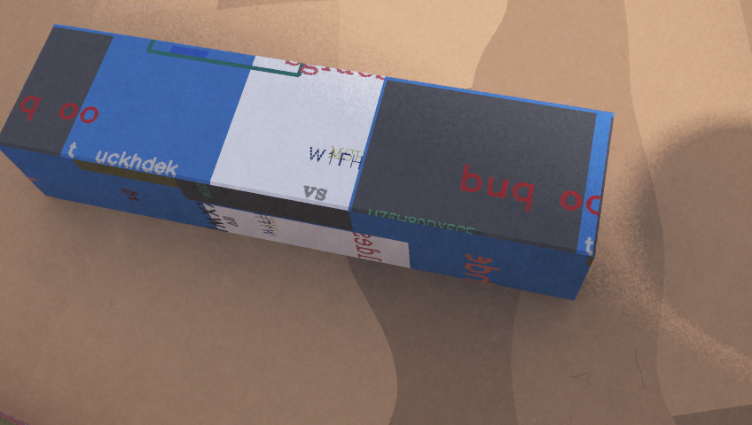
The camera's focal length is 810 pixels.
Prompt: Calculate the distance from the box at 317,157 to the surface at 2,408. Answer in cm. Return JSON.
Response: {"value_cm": 12.4}

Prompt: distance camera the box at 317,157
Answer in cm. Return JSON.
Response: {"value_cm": 23.4}

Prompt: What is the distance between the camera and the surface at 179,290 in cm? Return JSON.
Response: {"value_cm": 25.9}

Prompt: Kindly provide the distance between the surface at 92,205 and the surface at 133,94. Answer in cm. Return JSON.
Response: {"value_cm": 4.9}

